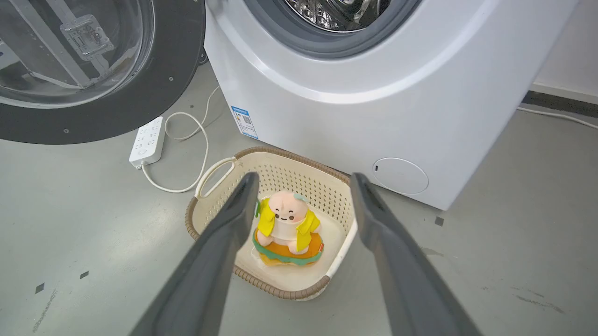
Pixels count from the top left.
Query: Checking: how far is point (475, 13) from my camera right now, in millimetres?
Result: 246
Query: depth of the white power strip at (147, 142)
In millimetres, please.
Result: 793
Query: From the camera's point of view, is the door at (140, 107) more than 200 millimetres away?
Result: yep
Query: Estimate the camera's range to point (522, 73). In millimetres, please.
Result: 248
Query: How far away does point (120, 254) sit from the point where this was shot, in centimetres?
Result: 55
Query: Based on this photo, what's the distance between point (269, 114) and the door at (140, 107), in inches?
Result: 11
